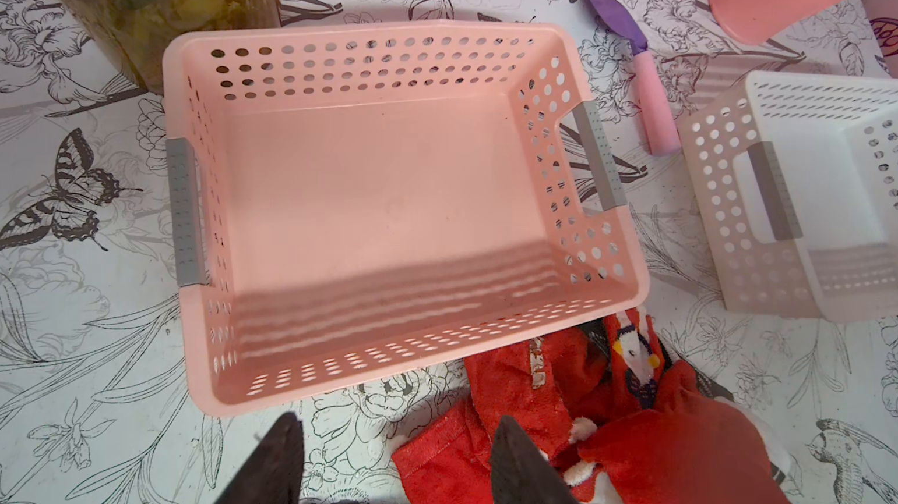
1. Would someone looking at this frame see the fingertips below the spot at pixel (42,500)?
No.
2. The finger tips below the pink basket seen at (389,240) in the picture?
Yes.
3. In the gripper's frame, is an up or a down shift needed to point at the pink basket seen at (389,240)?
The gripper should go down.
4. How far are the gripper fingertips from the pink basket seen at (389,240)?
22.5 centimeters away.
